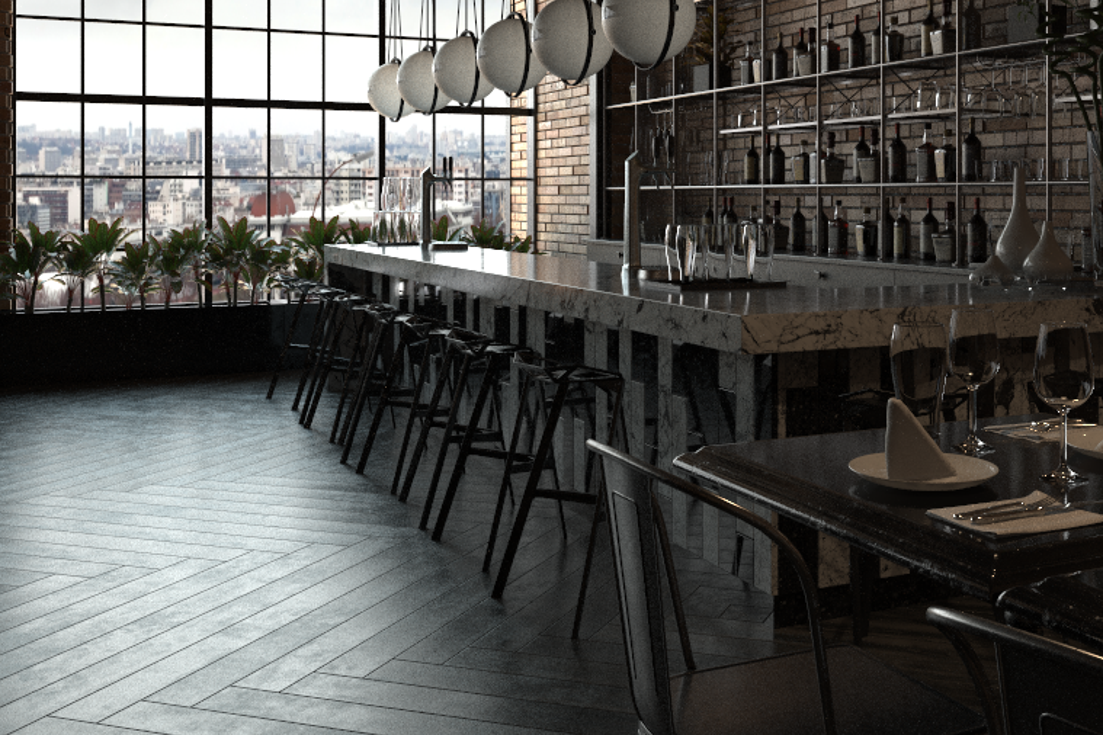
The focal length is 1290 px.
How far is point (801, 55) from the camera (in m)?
7.051
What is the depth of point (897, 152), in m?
6.250
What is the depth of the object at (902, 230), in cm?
625.2
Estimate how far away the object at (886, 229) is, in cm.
638.8
